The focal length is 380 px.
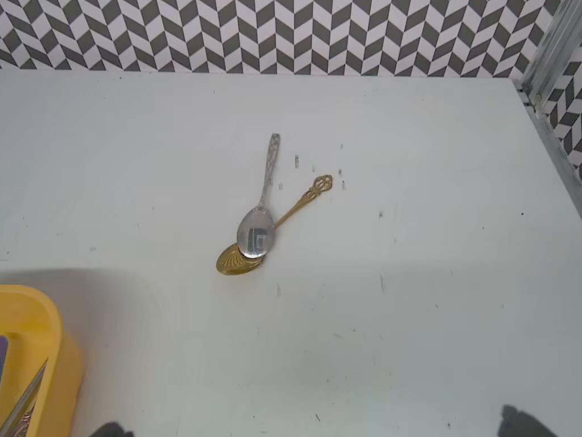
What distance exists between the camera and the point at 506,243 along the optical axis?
0.397 meters

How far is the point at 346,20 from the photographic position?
499 mm

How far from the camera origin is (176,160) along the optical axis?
442mm

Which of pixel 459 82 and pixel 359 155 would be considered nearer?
pixel 359 155

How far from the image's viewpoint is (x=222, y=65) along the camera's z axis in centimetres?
54.5

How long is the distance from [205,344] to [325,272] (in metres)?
0.127

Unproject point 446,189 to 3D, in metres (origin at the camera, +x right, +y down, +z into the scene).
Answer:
(0.179, -0.031, 0.436)

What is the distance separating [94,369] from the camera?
0.307m

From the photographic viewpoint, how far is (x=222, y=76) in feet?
1.771

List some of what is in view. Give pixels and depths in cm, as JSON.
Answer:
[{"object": "plain silver spoon", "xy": [258, 227], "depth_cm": 38.7}, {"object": "gold spoon", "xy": [302, 202], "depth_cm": 41.2}]

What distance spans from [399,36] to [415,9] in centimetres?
3.6

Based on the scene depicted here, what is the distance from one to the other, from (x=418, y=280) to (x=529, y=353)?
0.349ft

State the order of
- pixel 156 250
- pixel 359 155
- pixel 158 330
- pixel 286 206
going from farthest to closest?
1. pixel 359 155
2. pixel 286 206
3. pixel 156 250
4. pixel 158 330

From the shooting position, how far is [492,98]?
1.751 feet

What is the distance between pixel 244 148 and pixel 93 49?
0.889 ft

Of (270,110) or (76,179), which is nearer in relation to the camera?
(76,179)

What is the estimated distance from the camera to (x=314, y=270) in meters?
0.369

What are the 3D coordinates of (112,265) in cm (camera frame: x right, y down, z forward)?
(-17.0, 4.2, 36.2)
